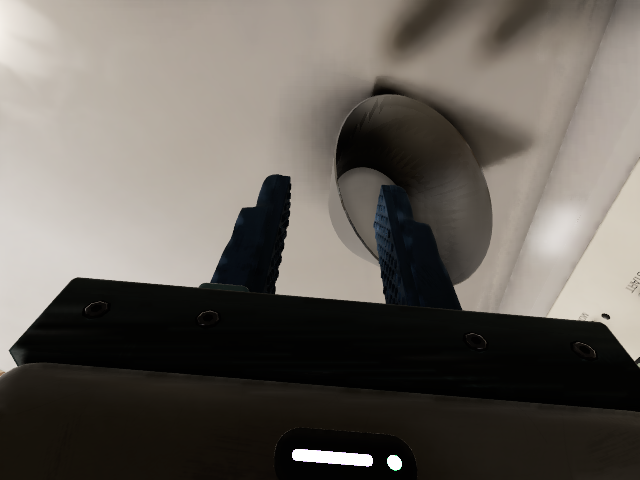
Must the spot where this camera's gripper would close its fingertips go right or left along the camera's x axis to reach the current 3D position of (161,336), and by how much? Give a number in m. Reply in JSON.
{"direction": "left", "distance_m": 0.034}

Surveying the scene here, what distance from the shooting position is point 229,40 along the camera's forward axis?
0.649ft

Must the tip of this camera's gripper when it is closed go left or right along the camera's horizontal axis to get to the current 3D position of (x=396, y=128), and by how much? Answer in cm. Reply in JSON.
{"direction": "right", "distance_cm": 4.5}

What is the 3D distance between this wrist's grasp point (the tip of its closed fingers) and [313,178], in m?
0.116

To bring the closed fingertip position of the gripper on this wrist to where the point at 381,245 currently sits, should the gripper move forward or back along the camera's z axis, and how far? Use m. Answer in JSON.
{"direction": "back", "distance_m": 0.019}

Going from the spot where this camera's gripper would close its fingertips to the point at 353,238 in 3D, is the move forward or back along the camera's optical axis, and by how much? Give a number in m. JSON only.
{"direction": "forward", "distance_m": 0.042}

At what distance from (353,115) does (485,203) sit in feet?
0.354

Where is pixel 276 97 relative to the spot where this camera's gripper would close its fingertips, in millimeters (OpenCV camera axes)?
(-31, -67, 62)

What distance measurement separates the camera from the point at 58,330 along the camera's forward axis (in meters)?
0.066

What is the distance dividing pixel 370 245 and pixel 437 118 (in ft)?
0.308

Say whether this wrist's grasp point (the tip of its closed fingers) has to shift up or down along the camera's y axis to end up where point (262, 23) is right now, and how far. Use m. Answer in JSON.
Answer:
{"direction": "up", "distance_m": 0.094}

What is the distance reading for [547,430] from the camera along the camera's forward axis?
0.188 ft

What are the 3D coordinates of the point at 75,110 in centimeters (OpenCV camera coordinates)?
(-13.5, -7.2, 21.1)

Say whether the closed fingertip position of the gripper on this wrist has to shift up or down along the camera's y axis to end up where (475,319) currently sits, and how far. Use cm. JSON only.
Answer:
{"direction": "down", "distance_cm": 3.3}

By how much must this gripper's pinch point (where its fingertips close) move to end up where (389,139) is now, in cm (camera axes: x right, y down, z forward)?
(4.1, -5.1, 9.6)

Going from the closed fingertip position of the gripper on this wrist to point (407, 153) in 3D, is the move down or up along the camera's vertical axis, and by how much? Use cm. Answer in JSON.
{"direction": "up", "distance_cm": 4.4}

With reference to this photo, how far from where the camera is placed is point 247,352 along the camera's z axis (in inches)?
2.59

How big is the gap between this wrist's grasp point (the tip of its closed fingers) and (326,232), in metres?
0.157

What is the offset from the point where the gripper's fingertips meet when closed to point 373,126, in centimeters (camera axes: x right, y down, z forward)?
(2.8, -5.6, 8.1)
